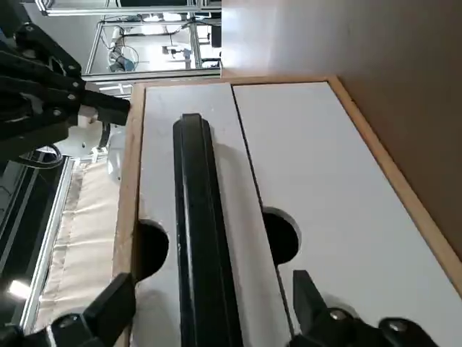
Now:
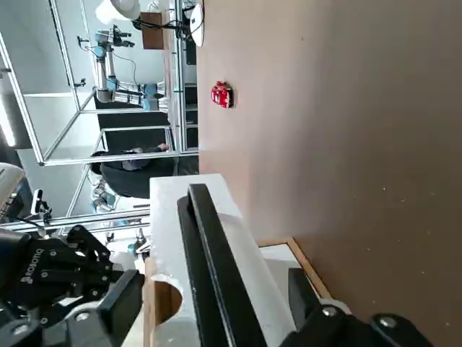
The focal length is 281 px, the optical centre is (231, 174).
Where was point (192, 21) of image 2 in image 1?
out of view
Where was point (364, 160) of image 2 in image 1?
out of view
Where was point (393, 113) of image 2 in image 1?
out of view
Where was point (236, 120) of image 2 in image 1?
out of view
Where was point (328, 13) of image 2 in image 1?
out of view
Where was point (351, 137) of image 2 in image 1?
out of view
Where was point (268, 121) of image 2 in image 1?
out of view
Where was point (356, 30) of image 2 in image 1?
out of view
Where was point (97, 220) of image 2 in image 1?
[110, 81]
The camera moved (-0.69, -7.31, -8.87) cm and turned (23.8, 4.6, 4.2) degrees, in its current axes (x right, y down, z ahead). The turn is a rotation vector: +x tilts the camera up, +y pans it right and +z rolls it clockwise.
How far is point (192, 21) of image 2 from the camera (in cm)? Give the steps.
In image 1: out of view, so can't triangulate
Depth ≈ 99.6 cm
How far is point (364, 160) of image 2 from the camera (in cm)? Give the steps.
In image 1: out of view, so can't triangulate
Depth ≈ 24.8 cm
